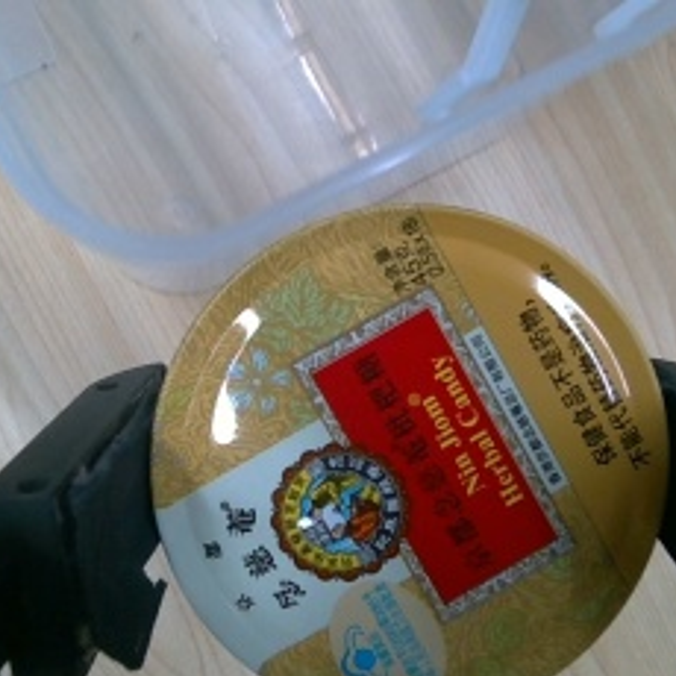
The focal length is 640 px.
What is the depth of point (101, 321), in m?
0.218
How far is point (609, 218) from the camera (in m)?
0.263
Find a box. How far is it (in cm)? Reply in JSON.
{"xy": [195, 124], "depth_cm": 22.7}
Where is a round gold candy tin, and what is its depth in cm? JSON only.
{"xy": [412, 459], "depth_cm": 8.1}
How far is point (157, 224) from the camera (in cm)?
22.3
